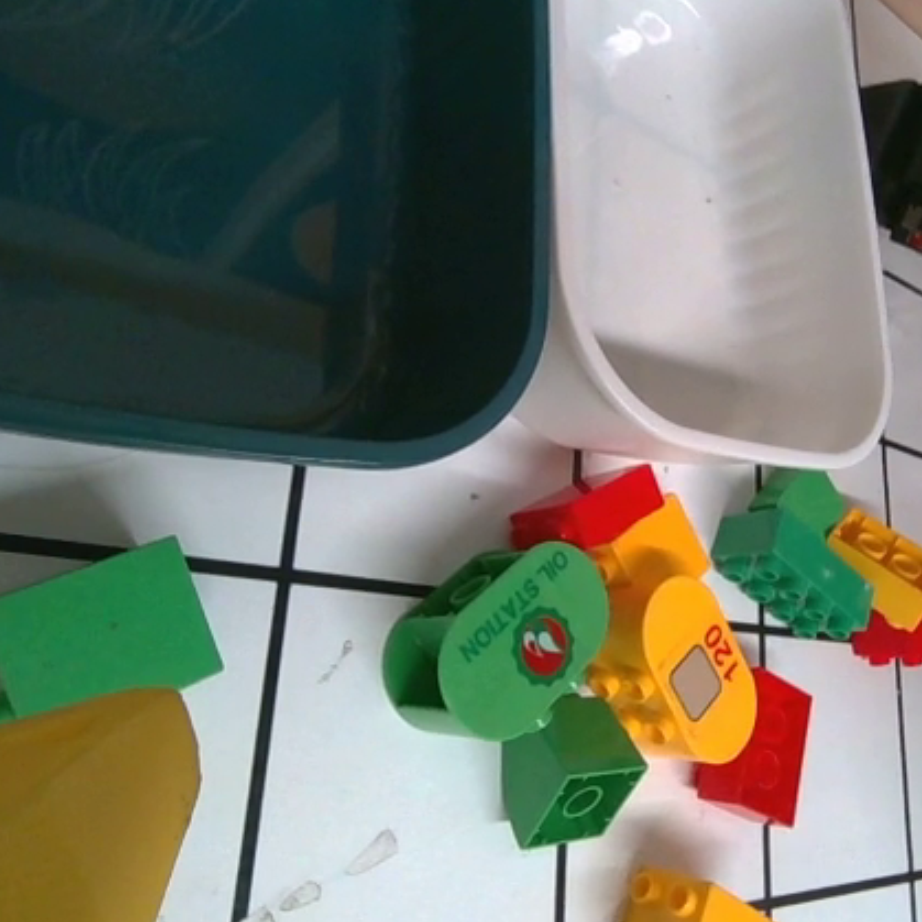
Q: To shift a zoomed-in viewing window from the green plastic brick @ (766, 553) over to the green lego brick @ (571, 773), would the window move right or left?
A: left
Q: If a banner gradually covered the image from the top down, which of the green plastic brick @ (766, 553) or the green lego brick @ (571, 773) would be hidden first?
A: the green plastic brick
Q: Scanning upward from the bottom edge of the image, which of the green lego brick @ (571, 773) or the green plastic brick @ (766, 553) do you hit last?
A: the green plastic brick
